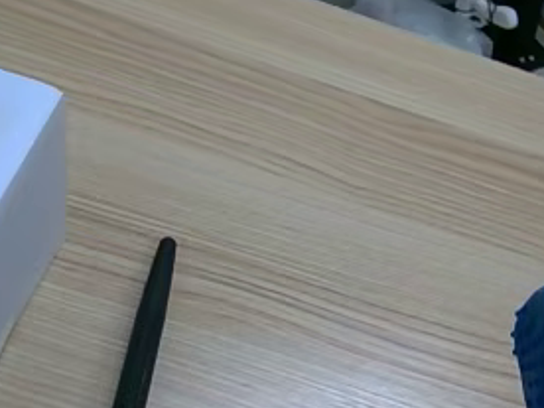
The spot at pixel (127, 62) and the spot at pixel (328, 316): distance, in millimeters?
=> 170
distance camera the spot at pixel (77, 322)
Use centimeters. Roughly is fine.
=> 30
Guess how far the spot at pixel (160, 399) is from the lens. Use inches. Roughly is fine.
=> 11
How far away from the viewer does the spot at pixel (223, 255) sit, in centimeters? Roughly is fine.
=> 33
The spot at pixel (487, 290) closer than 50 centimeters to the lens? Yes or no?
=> Yes.
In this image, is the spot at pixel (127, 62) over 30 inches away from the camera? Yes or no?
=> No.
